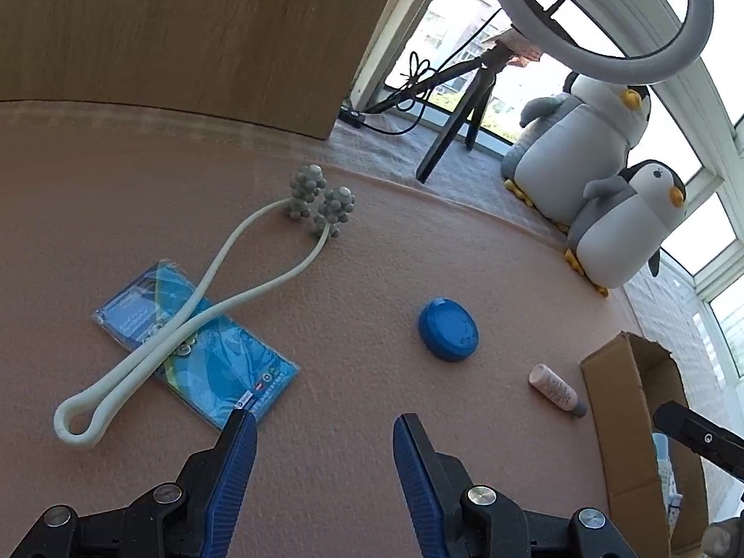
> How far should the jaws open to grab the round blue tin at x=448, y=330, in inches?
Approximately 2.0in.
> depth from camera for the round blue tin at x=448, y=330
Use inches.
10.8in, roughly.
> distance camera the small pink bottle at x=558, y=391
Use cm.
About 28.6cm from the camera.
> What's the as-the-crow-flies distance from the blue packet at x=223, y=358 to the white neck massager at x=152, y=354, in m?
Straight line: 0.042m.
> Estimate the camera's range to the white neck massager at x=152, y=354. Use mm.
It's about 179mm away.
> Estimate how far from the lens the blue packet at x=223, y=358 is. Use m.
That's 0.207m.
